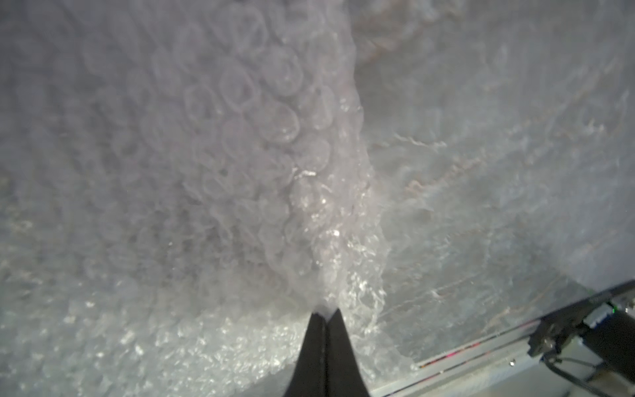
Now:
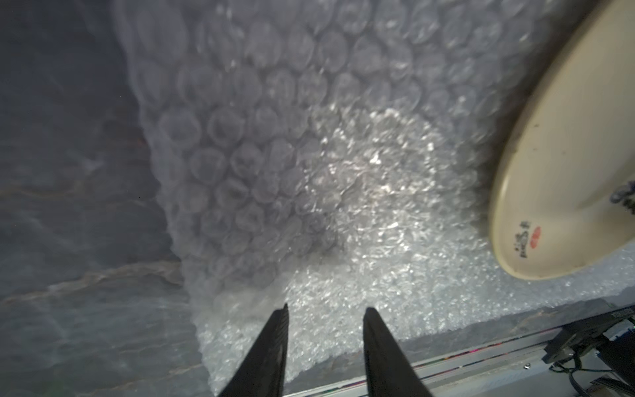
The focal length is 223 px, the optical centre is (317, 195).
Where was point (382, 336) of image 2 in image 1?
on the gripper
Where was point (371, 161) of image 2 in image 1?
moved
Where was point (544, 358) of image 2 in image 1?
[529, 352]
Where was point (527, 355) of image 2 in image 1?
[510, 352]
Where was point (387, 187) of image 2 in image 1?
moved
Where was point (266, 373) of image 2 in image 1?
on the gripper
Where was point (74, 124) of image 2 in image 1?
out of view
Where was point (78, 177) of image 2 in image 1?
out of view
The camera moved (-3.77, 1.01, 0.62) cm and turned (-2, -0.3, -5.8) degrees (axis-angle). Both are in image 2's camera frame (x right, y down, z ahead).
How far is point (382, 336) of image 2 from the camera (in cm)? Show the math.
In image 1: it moves with the camera, so can't triangulate
Estimated depth ≈ 7.6 cm
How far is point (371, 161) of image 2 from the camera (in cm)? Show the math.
In image 1: it moved, so can't triangulate
Estimated depth ≈ 8.8 cm
